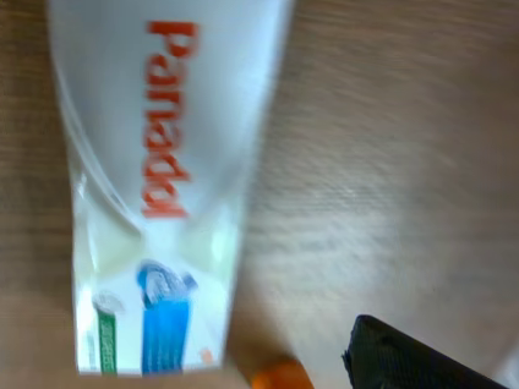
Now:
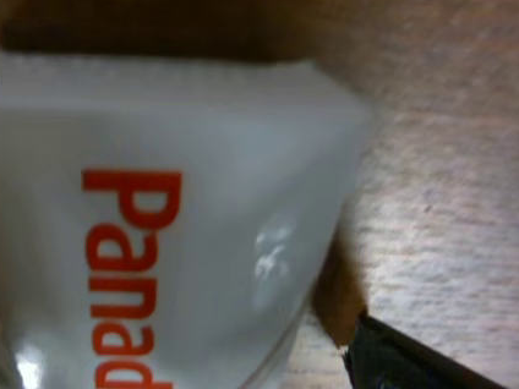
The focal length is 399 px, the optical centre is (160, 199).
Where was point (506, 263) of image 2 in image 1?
[382, 134]
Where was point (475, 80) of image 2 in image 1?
[349, 4]
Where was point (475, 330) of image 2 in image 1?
[369, 189]
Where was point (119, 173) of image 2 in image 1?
[161, 23]
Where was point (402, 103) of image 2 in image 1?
[309, 18]
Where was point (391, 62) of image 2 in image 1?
out of view
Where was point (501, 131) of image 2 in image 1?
[367, 38]
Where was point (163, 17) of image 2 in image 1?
out of view
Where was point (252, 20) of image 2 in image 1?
out of view
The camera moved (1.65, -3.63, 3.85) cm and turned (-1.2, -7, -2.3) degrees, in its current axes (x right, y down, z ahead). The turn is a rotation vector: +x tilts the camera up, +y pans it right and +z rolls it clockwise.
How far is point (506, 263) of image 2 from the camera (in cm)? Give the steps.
Match in image 1: (382, 134)
Lens distortion: small
With the camera's turn undone = (382, 134) rotated by (1.2, 7, 2.3) degrees = (455, 130)
Shift in y = 130 - 263 = -133 px
Pixels from centre = 130 - 199 = -69 px
Depth = (focal length × move down - pixels from centre × move ahead) / shift = (399 × (-3.63) - (-69) × 3.85) / (-133) = (-1448.37 - (-265.65)) / (-133) = -1182.72 / (-133) = 8.9 cm
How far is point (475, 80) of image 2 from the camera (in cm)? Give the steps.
Match in image 1: (349, 4)
Lens distortion: small
With the camera's turn undone = (349, 4) rotated by (1.2, 7, 2.3) degrees = (424, -11)
Shift in y = -11 - 80 = -91 px
Pixels from centre = -11 - 199 = -210 px
Depth = (focal length × move down - pixels from centre × move ahead) / shift = (399 × (-3.63) - (-210) × 3.85) / (-91) = (-1448.37 - (-808.5)) / (-91) = -639.87 / (-91) = 7.0 cm
